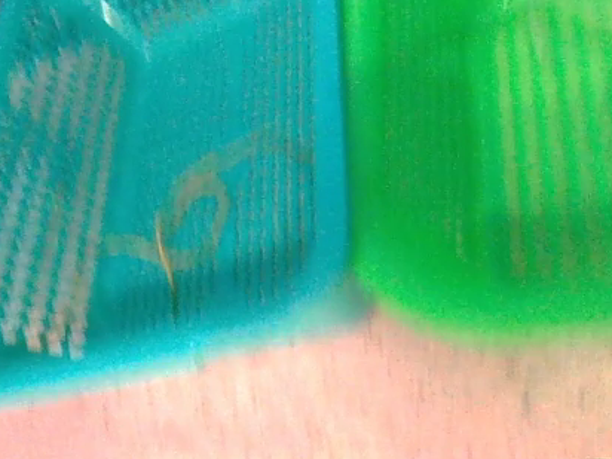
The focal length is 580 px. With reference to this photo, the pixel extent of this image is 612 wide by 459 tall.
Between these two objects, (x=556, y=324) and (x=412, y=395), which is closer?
(x=556, y=324)

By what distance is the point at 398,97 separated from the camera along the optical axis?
10.06 inches

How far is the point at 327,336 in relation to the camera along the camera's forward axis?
12.11 inches

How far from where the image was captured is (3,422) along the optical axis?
16.11 inches

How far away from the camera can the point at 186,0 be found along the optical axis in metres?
0.469

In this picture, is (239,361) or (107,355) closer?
(107,355)

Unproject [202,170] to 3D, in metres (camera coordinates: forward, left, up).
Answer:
(0.406, 0.070, 0.040)

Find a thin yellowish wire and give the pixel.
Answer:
(173, 233)

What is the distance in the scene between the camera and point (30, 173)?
392 millimetres

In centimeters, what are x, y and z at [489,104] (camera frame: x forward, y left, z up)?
(31.4, -9.9, 6.7)

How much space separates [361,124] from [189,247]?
187mm

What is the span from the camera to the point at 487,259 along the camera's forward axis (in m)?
0.276

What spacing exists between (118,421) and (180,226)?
129mm

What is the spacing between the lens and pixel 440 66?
0.300m

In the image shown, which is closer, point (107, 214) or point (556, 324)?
point (556, 324)

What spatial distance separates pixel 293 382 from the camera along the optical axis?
306 millimetres

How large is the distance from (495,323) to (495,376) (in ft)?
0.325

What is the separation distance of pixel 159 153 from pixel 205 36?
10.6cm
